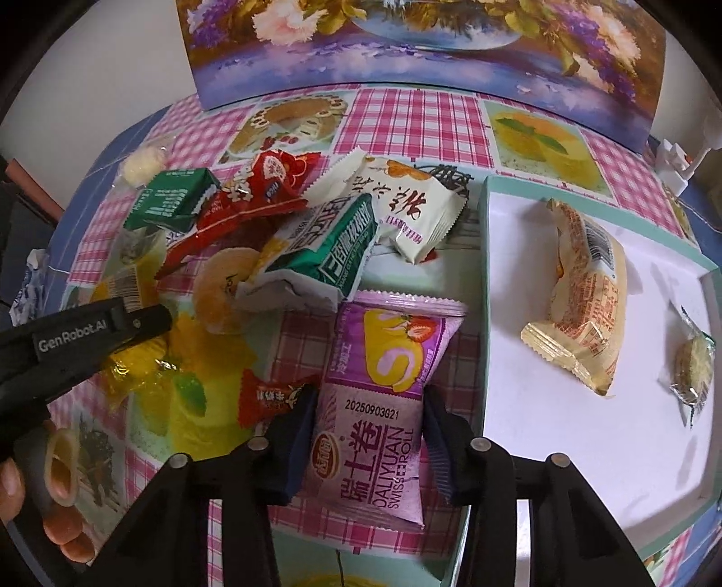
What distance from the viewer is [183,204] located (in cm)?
13.1

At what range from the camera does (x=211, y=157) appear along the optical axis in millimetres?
215

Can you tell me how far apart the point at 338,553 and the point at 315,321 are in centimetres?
13.2

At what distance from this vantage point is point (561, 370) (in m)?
0.12

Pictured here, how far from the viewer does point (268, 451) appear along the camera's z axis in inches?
2.80

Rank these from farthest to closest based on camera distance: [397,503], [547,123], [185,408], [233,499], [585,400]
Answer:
[547,123] > [185,408] > [585,400] > [397,503] > [233,499]

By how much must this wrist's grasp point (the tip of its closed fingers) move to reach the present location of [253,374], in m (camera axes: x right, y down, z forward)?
(-0.064, -0.005, 0.015)

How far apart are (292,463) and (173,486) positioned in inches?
1.45

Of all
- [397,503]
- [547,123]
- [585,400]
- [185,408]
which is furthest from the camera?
[547,123]

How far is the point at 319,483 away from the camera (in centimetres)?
8.8

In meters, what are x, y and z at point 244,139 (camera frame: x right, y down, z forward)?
(-0.121, -0.177, 0.215)

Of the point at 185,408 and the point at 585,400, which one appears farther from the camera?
the point at 185,408

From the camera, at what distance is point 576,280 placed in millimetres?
104

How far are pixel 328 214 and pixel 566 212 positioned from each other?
129 mm

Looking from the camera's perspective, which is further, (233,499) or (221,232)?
(221,232)

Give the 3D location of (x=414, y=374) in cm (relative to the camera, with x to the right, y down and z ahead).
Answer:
(1.8, 2.1, 10.2)

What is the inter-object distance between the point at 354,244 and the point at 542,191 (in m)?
0.12

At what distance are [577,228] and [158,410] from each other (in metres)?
0.28

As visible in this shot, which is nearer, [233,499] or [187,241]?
[233,499]

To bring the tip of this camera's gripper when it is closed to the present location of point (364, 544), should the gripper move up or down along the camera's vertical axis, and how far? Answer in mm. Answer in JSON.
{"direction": "down", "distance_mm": 83}

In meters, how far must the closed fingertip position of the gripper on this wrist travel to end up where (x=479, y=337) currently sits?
0.07

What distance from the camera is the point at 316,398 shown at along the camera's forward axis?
106 mm

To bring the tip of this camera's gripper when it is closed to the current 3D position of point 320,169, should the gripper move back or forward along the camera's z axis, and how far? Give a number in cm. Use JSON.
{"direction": "forward", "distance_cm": 5.6}

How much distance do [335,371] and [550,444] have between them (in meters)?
0.12

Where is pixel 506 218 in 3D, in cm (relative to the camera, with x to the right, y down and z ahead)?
(8.9, -6.3, 15.1)

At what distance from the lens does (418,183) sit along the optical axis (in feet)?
0.48

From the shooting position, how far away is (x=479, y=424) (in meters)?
0.10
